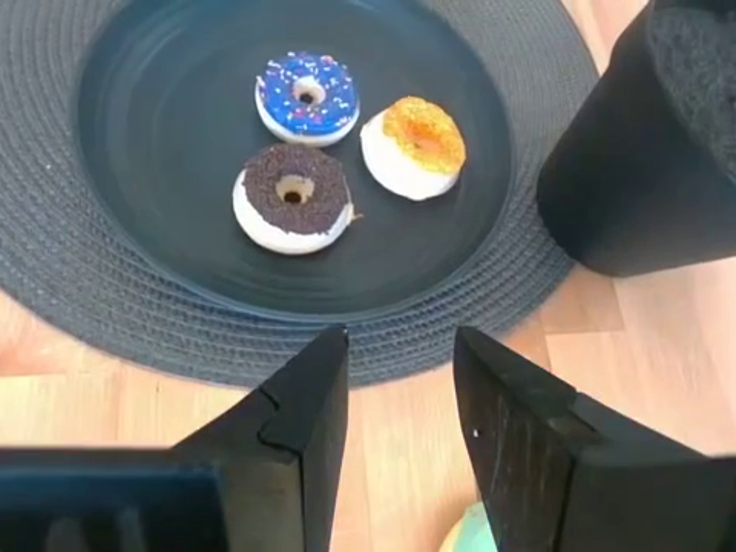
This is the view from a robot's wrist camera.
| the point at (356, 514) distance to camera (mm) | 192 |
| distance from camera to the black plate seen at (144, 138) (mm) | 218 |
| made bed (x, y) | Can't see any made bed. |
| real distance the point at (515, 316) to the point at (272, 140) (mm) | 143 |
